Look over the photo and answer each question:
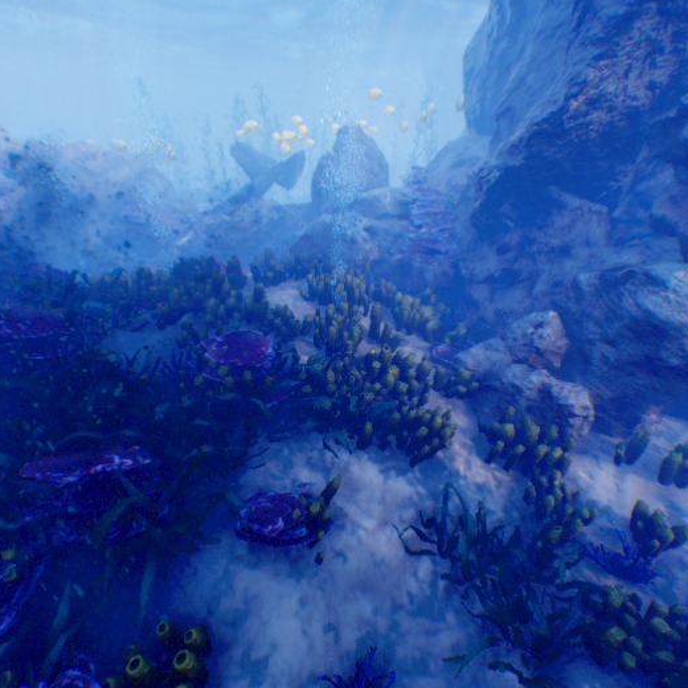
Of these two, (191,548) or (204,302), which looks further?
(204,302)

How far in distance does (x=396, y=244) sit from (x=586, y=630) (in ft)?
30.6

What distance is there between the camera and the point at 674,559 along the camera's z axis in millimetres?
5443

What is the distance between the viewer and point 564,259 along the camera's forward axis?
821 centimetres

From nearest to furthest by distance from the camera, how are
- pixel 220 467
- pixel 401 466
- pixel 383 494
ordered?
pixel 220 467 → pixel 383 494 → pixel 401 466

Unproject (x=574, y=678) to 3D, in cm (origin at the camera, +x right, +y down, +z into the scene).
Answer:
(231, 335, 409)

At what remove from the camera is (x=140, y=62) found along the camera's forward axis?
53908 mm

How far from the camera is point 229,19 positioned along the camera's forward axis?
34.0 metres

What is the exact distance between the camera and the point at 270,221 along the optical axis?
640 inches

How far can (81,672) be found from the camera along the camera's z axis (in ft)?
10.6

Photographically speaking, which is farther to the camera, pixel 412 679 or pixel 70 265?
pixel 70 265

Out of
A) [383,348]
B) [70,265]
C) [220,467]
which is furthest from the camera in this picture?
[70,265]

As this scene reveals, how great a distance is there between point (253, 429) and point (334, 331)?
2.27 meters

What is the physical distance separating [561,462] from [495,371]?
173cm

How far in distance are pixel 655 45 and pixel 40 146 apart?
2137cm

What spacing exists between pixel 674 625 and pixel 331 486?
12.8 feet

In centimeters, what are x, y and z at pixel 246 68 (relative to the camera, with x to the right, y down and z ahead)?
(-1265, -3542, 5680)

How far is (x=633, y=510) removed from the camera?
5.67 meters

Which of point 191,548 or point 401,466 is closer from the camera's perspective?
point 191,548

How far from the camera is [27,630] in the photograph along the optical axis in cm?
363

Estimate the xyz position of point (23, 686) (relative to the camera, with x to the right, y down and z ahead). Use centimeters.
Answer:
(-264, 282, 324)

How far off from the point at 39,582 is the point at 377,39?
46.9m

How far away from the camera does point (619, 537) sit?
5241mm
